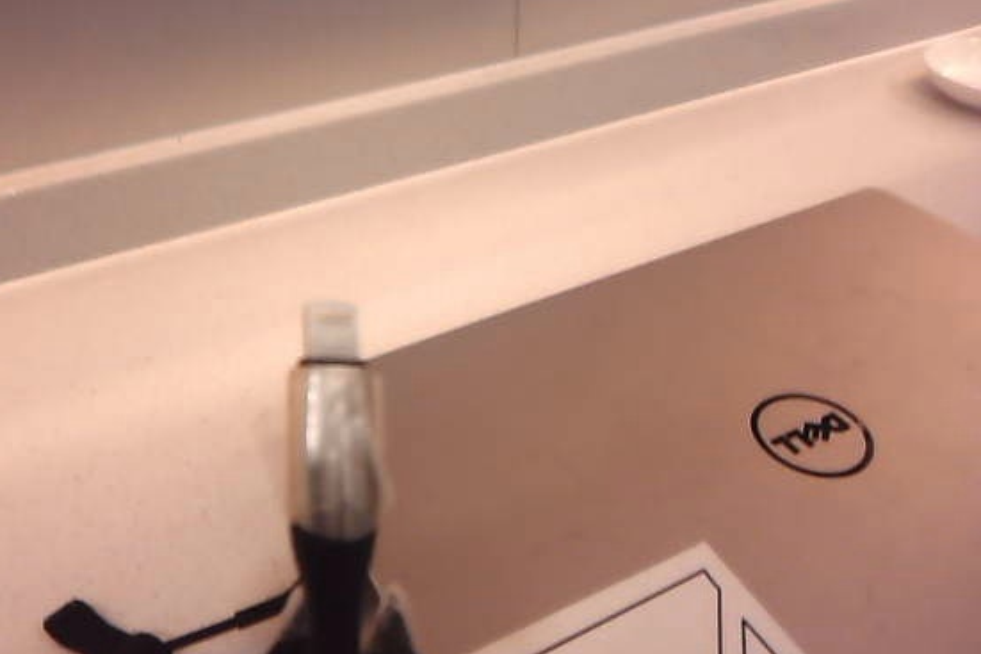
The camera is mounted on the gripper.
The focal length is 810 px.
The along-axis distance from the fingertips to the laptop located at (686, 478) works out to 6 inches.
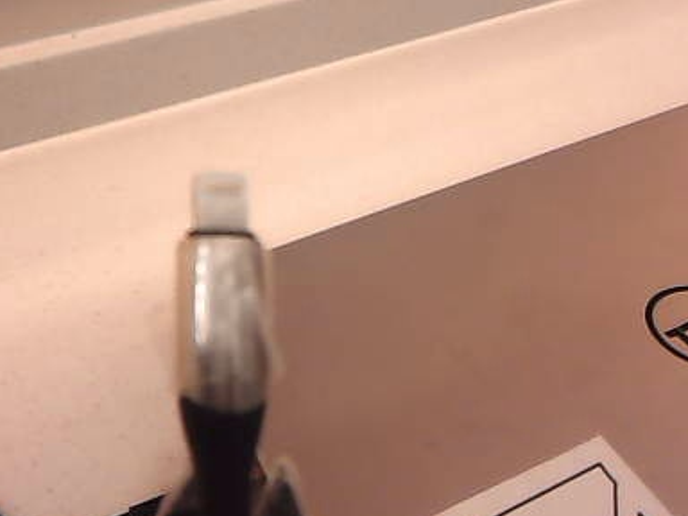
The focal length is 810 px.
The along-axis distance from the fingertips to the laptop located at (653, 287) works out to 7 inches.
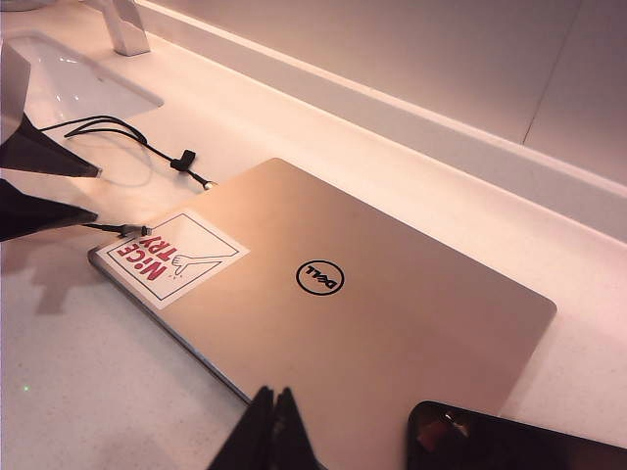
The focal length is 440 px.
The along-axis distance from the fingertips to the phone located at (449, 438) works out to 4 inches.
